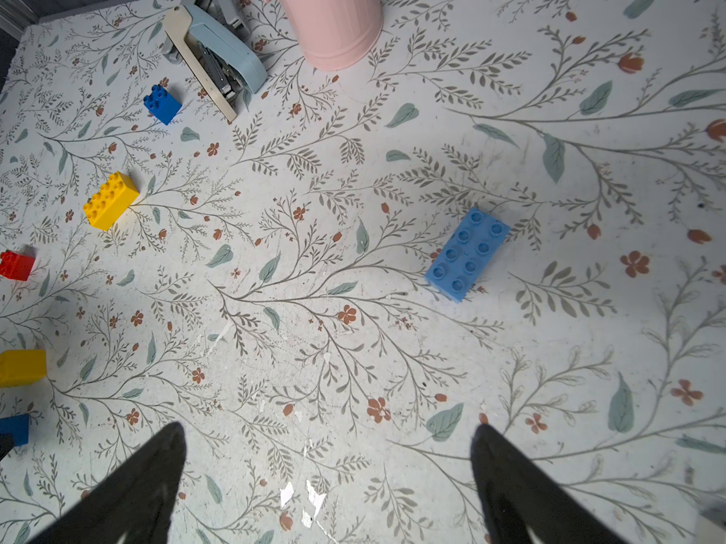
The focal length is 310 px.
Q: Hey, which is nearer the camera, pixel (x=687, y=154) or pixel (x=190, y=424)?
A: pixel (x=687, y=154)
Q: What's the range from the camera to pixel (x=159, y=340) (metres)? Leave out the unit.
A: 0.307
Q: How far does pixel (x=370, y=114) lie from the point of view of this shot (metres)? Leave out the unit.
A: 0.304
Q: Please tell me the depth of pixel (x=341, y=251) as seen from the camera. Give it in metres. Leave out the unit.
A: 0.284
Q: Could you tell me how far apart pixel (x=190, y=424) and pixel (x=370, y=114) really are (metres)? Leave out the unit.
A: 0.335
Q: Tell me if pixel (x=553, y=48) is beyond 0.2 m from the camera.
A: yep
Q: what is distance of pixel (x=531, y=148) to the camera
Give it in metres. Leave out the unit.
A: 0.267
Q: Estimate the distance that separates pixel (x=531, y=148) and pixel (x=553, y=48). Give it in metres. Leave out the unit.
A: 0.088
